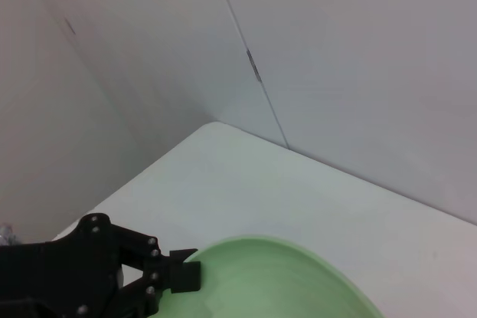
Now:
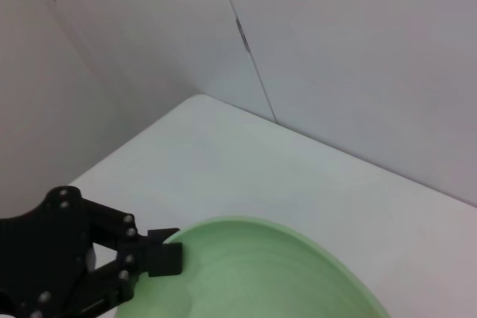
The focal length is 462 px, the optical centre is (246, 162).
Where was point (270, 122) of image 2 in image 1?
[282, 147]
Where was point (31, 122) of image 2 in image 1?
[51, 149]
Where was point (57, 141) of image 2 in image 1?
[76, 167]
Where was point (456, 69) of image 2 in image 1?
[456, 97]
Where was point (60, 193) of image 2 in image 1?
[92, 219]
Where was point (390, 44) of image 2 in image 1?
[393, 75]
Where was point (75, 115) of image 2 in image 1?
[93, 142]
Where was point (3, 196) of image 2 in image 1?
[24, 222]
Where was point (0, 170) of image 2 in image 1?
[21, 196]
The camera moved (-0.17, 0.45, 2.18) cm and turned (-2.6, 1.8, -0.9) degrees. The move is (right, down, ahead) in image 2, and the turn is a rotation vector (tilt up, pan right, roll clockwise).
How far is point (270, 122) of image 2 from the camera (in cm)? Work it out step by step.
In image 1: (282, 147)
Lens distortion: small
Corrected for the turn = (282, 147) rotated by (2.6, -1.8, 0.9) degrees = (268, 126)
Shift in y = 126 - 122 = 4 px, too small to triangulate
Depth by eye ≈ 67.1 cm
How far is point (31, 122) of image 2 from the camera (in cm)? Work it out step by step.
In image 1: (51, 149)
Lens distortion: small
Corrected for the turn = (51, 149) rotated by (2.6, -1.8, 0.9) degrees = (34, 124)
Shift in x = 34 - 31 = 3 px, too small to triangulate
Depth by eye ≈ 134.0 cm
